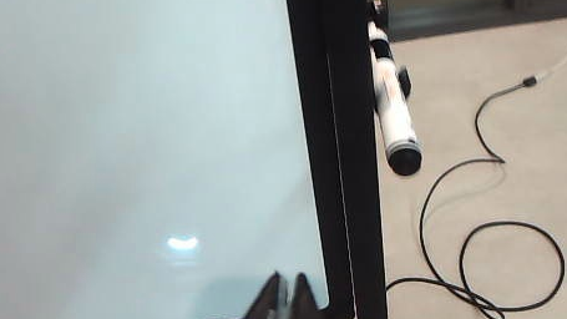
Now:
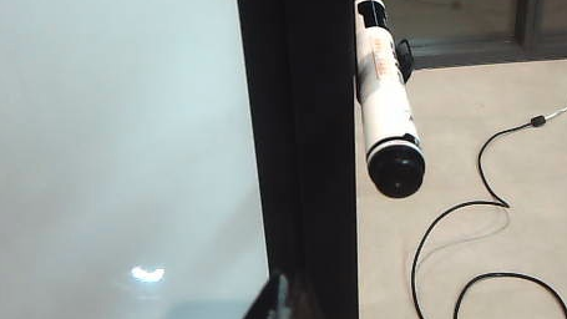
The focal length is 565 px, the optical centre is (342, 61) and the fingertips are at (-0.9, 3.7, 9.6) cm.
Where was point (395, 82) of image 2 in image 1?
[401, 102]
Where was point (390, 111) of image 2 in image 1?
[398, 123]
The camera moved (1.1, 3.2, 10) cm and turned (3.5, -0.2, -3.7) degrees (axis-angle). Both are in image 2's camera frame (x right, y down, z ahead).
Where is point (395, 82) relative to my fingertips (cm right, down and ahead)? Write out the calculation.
In image 1: (401, 102)
Lens distortion: small
Corrected for the turn = (401, 102) rotated by (-3.5, 0.2, 3.7) degrees = (399, 141)
Parallax in y = 141 - 82 = 59 px
Pixels from centre = 141 - 61 = 80 px
Depth = (focal length * move down - pixels from centre * move ahead) / parallax = (565 * 3.2 - 80 * 10) / 59 = (1808 - 800) / 59 = 1008 / 59 = 17.1 cm
Right of the camera = (x - centre x) * depth / focal length = (395 - 342) * 17.1 / 565 = 1.6 cm
Down from the camera = (y - centre y) * depth / focal length = (82 - 61) * 17.1 / 565 = 0.6 cm
From the fingertips = (right, down, depth) - fingertips = (1.6, 0.6, 17.1) - (-0.9, 3.7, 9.6) = (2.5, -3.1, 7.5) cm
Between the fingers? no
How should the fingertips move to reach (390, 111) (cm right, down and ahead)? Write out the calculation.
In image 1: (398, 123)
Lens distortion: small
Corrected for the turn = (398, 123) rotated by (-3.5, 0.2, 3.7) degrees = (395, 162)
Parallax in y = 162 - 111 = 51 px
Pixels from centre = 162 - 61 = 101 px
Depth = (focal length * move down - pixels from centre * move ahead) / parallax = (565 * 3.2 - 101 * 10) / 51 = (1808 - 1010) / 51 = 798 / 51 = 15.6 cm
Right of the camera = (x - centre x) * depth / focal length = (390 - 342) * 15.6 / 565 = 1.3 cm
Down from the camera = (y - centre y) * depth / focal length = (111 - 61) * 15.6 / 565 = 1.4 cm
From the fingertips = (right, down, depth) - fingertips = (1.3, 1.4, 15.6) - (-0.9, 3.7, 9.6) = (2.2, -2.3, 6.0) cm
Between the fingers? no
